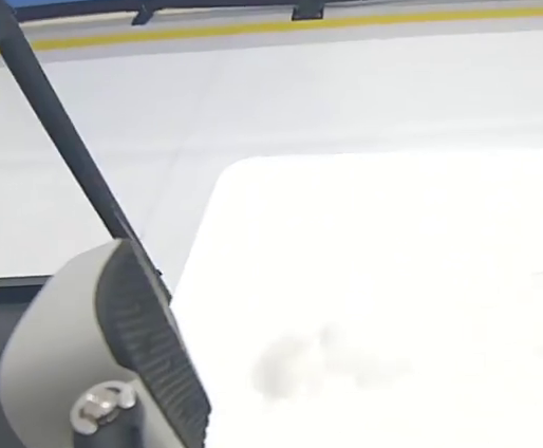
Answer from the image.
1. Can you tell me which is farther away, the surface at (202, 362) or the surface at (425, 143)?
The surface at (425, 143)
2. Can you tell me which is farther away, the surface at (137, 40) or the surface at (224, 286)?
The surface at (137, 40)
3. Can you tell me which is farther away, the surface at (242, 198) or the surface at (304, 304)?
The surface at (242, 198)
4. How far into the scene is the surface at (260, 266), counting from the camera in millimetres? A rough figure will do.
398 mm
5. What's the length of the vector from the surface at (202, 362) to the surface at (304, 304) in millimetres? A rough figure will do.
79 mm
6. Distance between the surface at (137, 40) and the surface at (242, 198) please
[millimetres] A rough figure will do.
2098 mm
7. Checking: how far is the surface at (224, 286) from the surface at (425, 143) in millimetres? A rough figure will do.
1203 mm
